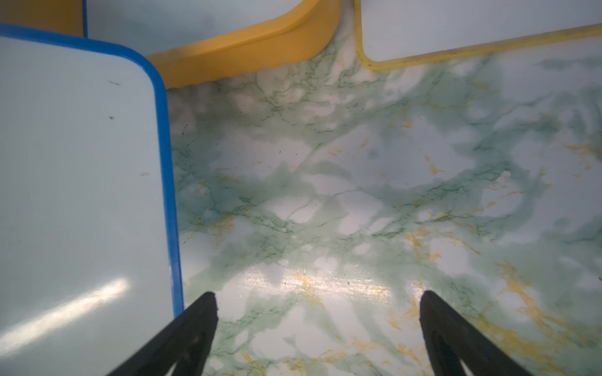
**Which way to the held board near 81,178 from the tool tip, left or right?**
left

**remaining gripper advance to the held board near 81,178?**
3.7 cm

